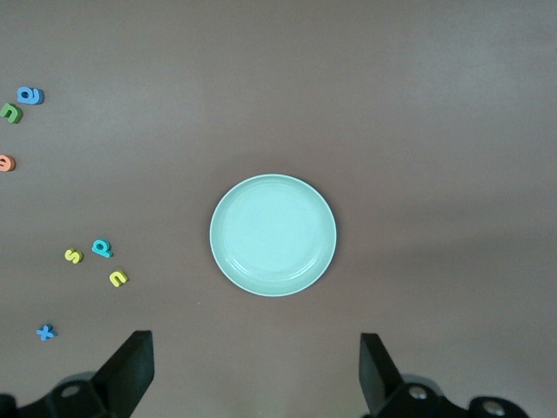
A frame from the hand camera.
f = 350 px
How far does the spot at <241, 256> lie from the point of view of this shot?
Answer:
22.7 in, roughly.
Where along the depth axis is the spot at <371, 27>, counting from the camera?
Answer:
The camera is 20.1 in from the spot at <371, 27>.
What's the camera's distance to the spot at <295, 407>?
Answer:
Roughly 24.8 in from the viewpoint.
What distance is the spot at <505, 125> from the camera at?
Answer:
20.8 in, roughly.
When you look at this photo, can you tell me which of the two, the spot at <314, 369> or the spot at <267, 38>, is positioned farther away from the camera that took it?
Answer:
The spot at <314, 369> is farther.
The spot at <245, 196> is how far from the camera?
Answer:
Depth: 21.9 in.
